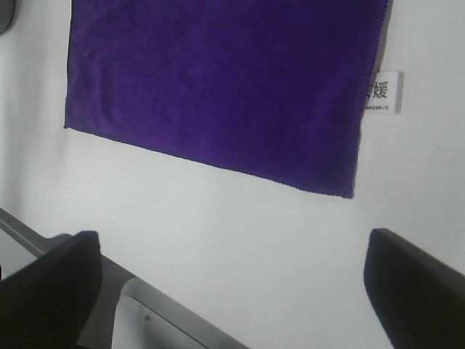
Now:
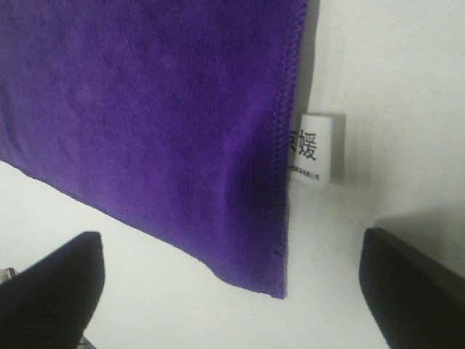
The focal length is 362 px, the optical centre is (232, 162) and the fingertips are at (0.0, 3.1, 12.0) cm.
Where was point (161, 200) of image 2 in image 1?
[256, 142]
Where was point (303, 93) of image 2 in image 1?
[378, 61]
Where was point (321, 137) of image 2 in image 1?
[391, 83]
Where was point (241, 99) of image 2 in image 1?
[335, 66]
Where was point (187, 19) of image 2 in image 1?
[299, 19]
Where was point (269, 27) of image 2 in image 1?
[360, 22]
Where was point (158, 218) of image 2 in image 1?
[250, 156]
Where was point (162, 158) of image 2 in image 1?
[262, 111]
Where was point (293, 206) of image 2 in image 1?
[364, 133]
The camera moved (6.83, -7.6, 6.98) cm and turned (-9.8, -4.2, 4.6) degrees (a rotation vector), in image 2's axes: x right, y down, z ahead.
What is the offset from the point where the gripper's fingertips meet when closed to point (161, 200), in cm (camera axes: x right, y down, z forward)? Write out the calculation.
In image 1: (256, 142)
Lens distortion: small
Without the rotation = (256, 142) rotated by (9.8, 4.2, -4.6) degrees = (280, 75)
Shift in y = 75 - 200 = -125 px
Pixels from centre = 75 - 162 = -87 px
Depth = (focal length × move down - pixels from centre × move ahead) / shift = (362 × (-7.6) - (-87) × 6.98) / (-125) = (-2751.2 - (-607.26)) / (-125) = -2143.94 / (-125) = 17.2 cm
Right of the camera = (x - centre x) × depth / focal length = (161 - 232) × 17.2 / 362 = -3.4 cm
Down from the camera = (y - centre y) × depth / focal length = (200 - 162) × 17.2 / 362 = 1.8 cm
Offset = (right, down, depth) - fingertips = (-3.4, 1.8, 17.2) - (0.0, 3.1, 12.0) = (-3.4, -1.3, 5.2) cm
Between the fingers? no
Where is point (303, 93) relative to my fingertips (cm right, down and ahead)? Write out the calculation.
In image 1: (378, 61)
Lens distortion: small
Without the rotation = (378, 61) rotated by (9.8, 4.2, -4.6) degrees = (409, -29)
Shift in y = -29 - 93 = -122 px
Pixels from centre = -29 - 162 = -191 px
Depth = (focal length × move down - pixels from centre × move ahead) / shift = (362 × (-7.6) - (-191) × 6.98) / (-122) = (-2751.2 - (-1333.18)) / (-122) = -1418.02 / (-122) = 11.6 cm
Right of the camera = (x - centre x) × depth / focal length = (303 - 232) × 11.6 / 362 = 2.3 cm
Down from the camera = (y - centre y) × depth / focal length = (93 - 162) × 11.6 / 362 = -2.2 cm
Offset = (right, down, depth) - fingertips = (2.3, -2.2, 11.6) - (0.0, 3.1, 12.0) = (2.3, -5.3, -0.4) cm
Between the fingers? no
